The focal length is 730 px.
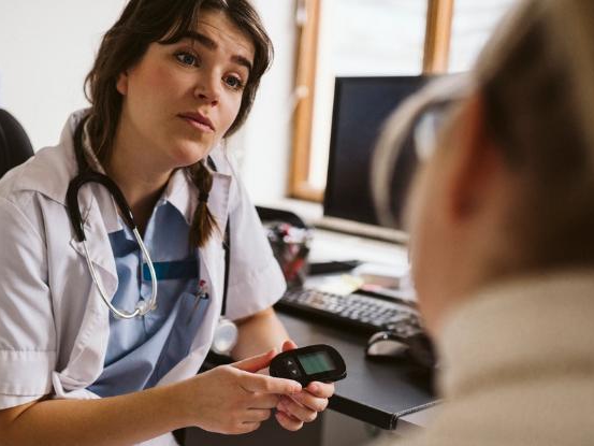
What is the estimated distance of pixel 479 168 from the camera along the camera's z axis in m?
0.35

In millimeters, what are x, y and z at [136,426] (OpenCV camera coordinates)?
(-217, 275, 983)

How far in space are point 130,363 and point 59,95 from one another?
138 cm

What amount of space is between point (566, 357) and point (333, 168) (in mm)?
1400

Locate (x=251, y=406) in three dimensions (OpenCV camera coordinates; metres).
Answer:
(-0.06, 0.24, 0.96)

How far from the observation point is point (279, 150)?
2765mm

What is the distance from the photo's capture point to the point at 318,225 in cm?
220

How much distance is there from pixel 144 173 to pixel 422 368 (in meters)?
0.54

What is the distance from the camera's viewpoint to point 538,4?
1.07 ft

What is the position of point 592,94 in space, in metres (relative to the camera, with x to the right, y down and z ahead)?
(0.12, -0.05, 0.30)

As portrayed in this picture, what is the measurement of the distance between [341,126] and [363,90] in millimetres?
104

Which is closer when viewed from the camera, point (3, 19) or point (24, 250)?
point (24, 250)

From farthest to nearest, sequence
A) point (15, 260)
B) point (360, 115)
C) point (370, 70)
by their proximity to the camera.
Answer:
point (370, 70) → point (360, 115) → point (15, 260)

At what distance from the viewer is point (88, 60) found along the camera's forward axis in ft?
7.67

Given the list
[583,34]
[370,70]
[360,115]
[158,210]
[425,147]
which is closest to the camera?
[583,34]

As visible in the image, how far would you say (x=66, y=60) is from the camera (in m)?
2.27

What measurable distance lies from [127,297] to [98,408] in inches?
7.8

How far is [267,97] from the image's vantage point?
2.68 m

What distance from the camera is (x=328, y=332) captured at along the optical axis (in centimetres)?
134

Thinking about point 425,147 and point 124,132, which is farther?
point 124,132

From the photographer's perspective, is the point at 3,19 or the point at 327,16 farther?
the point at 327,16

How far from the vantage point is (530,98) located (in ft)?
1.06

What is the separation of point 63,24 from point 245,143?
0.74m
